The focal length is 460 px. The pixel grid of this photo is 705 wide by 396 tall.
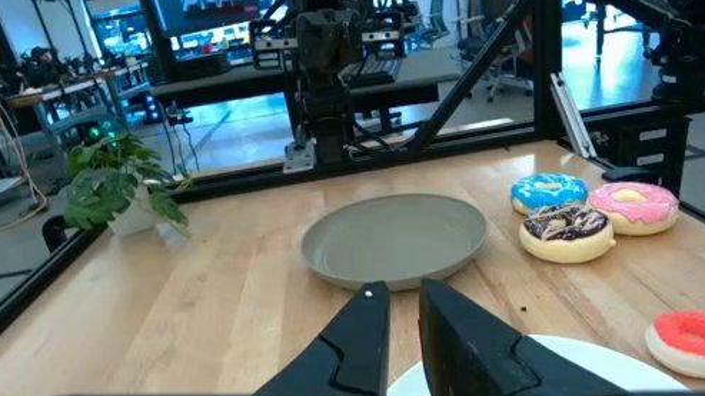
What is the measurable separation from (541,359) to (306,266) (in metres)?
0.45

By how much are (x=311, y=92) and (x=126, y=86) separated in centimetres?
483.9

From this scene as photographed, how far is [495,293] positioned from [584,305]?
7.0cm

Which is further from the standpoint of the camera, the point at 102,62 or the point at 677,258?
the point at 102,62

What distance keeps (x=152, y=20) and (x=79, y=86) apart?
3.93 metres

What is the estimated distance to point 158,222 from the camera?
675mm

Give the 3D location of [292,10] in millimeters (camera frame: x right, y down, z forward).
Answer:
(-75, -235, 586)

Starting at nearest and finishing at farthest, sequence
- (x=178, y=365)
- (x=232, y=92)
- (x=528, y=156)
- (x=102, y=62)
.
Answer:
(x=178, y=365) → (x=528, y=156) → (x=232, y=92) → (x=102, y=62)

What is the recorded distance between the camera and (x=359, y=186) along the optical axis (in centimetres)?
71.0

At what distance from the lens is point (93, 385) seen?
0.38 meters

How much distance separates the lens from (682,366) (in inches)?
11.11

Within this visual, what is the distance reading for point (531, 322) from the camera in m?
0.36

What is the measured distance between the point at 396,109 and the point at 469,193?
598mm

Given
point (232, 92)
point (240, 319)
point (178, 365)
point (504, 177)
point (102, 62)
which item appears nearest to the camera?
point (178, 365)

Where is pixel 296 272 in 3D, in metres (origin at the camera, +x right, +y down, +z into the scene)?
(-0.059, 0.080, 0.495)

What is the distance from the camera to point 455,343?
7.5 centimetres

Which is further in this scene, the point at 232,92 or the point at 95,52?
the point at 95,52

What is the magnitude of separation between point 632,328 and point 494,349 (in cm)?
32.9

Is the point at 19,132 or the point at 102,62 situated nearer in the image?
the point at 19,132

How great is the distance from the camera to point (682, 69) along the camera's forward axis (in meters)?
0.77

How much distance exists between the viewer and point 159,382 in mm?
368

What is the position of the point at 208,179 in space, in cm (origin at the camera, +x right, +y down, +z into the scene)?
(-24.8, -3.1, 79.8)

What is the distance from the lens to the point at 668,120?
785 mm
